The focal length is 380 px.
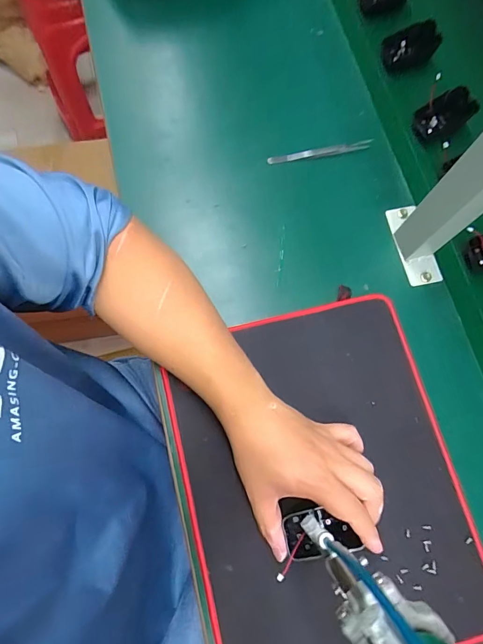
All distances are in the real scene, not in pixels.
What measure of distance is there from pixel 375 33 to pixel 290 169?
24.1cm

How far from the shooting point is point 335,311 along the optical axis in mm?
420

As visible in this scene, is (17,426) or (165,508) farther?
(165,508)

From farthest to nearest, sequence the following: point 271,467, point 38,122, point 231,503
point 38,122
point 231,503
point 271,467

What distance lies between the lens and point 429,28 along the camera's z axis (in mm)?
480

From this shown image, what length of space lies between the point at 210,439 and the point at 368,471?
0.15 meters

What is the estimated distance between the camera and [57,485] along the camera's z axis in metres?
0.26

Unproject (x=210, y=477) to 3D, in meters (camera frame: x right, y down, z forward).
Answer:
(-0.032, 0.158, 0.381)

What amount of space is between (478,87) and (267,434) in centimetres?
48.3

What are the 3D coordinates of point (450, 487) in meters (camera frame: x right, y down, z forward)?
(0.210, 0.166, 0.377)

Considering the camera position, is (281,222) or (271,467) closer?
(271,467)

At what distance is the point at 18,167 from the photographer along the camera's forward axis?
282mm

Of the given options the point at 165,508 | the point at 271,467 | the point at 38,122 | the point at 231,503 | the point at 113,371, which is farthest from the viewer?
the point at 38,122

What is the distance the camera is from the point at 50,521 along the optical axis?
0.24m

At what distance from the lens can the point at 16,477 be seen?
21.6cm

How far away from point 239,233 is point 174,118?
18.4 centimetres

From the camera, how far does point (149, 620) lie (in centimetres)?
36.0

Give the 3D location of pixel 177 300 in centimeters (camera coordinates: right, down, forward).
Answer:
(-6.0, -2.0, 34.9)

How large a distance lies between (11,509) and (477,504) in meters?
0.43

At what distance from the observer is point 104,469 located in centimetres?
31.6

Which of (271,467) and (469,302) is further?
(469,302)

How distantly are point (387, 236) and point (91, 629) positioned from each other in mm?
467

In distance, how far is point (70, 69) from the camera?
3.269ft
